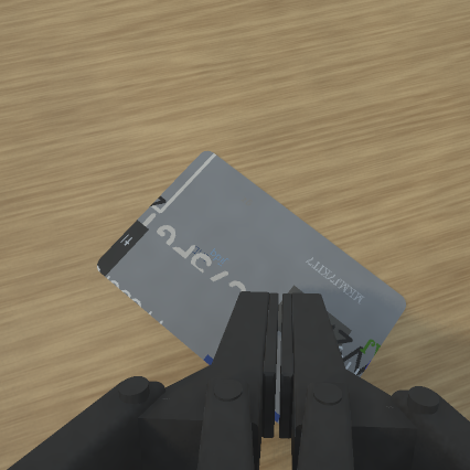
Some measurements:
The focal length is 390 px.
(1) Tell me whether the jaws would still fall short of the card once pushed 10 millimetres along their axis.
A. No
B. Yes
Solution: B
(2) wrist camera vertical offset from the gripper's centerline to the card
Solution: 9 millimetres up.
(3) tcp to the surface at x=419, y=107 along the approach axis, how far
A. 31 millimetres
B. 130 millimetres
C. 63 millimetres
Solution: C
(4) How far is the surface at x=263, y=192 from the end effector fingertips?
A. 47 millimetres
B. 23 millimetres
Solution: A
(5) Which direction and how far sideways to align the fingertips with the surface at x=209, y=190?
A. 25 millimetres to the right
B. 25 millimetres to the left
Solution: B
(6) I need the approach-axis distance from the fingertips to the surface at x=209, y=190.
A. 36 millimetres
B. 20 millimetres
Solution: A
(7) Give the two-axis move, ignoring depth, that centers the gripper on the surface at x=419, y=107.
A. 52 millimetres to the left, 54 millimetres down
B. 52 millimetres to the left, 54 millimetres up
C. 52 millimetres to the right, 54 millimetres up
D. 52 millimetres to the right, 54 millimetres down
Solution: C
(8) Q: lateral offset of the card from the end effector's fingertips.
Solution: 14 millimetres to the left.
